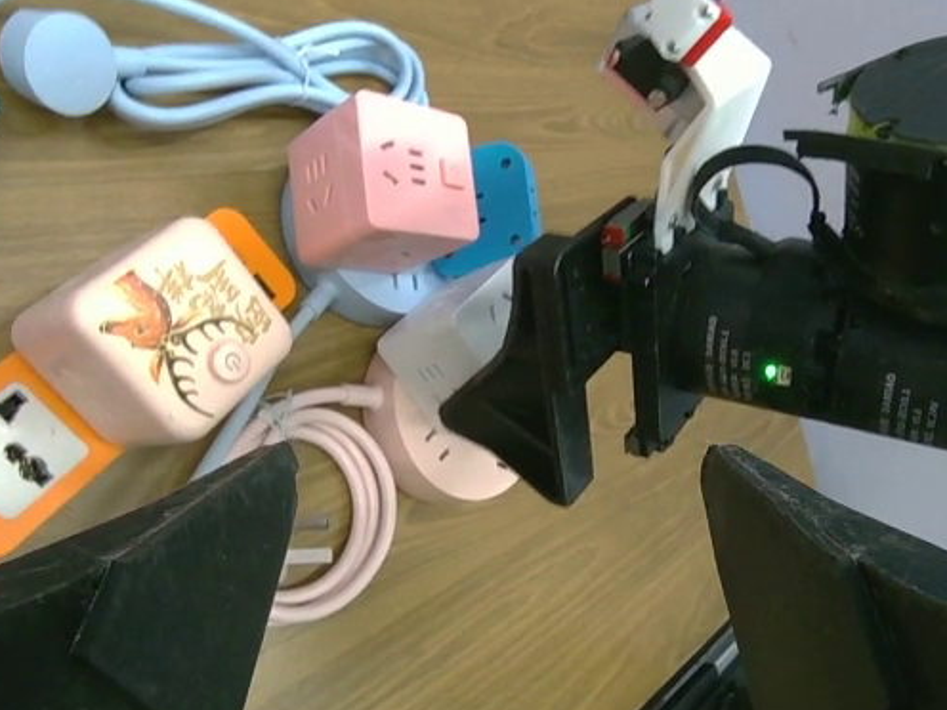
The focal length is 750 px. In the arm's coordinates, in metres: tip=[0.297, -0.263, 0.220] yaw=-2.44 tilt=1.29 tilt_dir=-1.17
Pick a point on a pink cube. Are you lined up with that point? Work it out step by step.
Pink cube: pixel (380, 170)
Where the gripper would land if it went straight down: (132, 524)
Error right in the picture ≈ 0.048 m
Error up in the picture ≈ 0.137 m
Picture right, in the arm's axes = (cos(yaw), sin(yaw)) = (cos(-2.44), sin(-2.44)) = (-0.764, -0.645)
Picture up, in the arm's axes = (-sin(yaw), cos(yaw)) = (0.645, -0.764)
Move = error right × picture right + error up × picture up = 0.048 × (-0.764, -0.645) + 0.137 × (0.645, -0.764) = (0.052, -0.136) m
New position = tip + move = (0.297, -0.263) + (0.052, -0.136) = (0.349, -0.399) m
Length of the move = √(0.052² + (-0.136)²) = 0.146 m
Lined up (within 0.02 m)? 0.146 ≥ 0.02, so no
